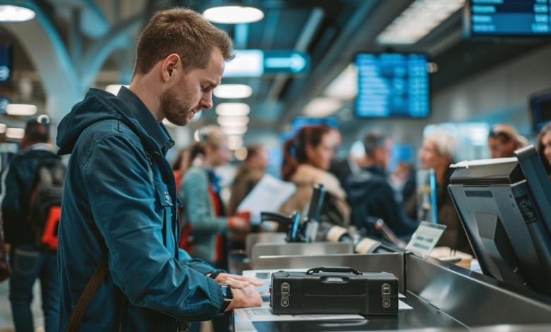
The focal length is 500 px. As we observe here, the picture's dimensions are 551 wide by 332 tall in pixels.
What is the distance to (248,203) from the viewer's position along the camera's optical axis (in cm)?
385

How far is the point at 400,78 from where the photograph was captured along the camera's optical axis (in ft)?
19.8

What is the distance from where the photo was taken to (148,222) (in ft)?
4.18

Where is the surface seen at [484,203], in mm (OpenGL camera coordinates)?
(615, -111, -1463)

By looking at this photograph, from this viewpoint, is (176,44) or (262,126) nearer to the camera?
(176,44)

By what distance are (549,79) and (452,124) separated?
3598 millimetres

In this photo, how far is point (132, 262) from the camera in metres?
1.23

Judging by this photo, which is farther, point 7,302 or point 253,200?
point 7,302

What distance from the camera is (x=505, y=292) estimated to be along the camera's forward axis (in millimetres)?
1275

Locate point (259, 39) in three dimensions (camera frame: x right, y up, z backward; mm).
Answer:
(-348, 2779, -10914)

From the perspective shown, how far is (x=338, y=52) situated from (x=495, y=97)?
10.9ft

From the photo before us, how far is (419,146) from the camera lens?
14164 millimetres

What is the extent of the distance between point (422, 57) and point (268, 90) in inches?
439

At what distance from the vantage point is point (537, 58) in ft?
25.9

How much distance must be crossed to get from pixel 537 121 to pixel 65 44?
405 inches

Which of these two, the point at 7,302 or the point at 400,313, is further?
the point at 7,302

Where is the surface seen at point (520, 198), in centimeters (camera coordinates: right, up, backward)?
(62, -8, -127)

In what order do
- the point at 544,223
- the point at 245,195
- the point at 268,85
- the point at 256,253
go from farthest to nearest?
the point at 268,85
the point at 245,195
the point at 256,253
the point at 544,223

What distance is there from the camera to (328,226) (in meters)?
3.28

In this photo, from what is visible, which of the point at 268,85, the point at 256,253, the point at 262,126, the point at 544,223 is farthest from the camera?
the point at 262,126

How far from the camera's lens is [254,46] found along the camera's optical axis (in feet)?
37.7

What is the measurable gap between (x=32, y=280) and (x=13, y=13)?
2855mm

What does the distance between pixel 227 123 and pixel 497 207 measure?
18.1 metres
